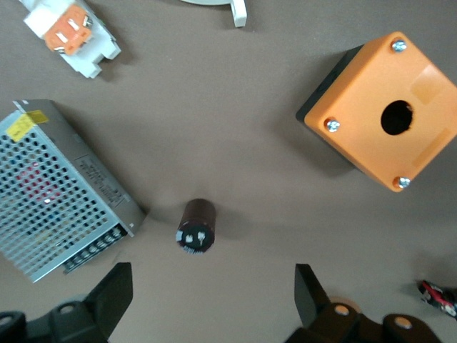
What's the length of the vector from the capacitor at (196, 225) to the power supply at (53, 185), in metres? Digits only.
0.112
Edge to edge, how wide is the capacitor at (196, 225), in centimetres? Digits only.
2.8
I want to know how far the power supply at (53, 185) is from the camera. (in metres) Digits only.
0.208
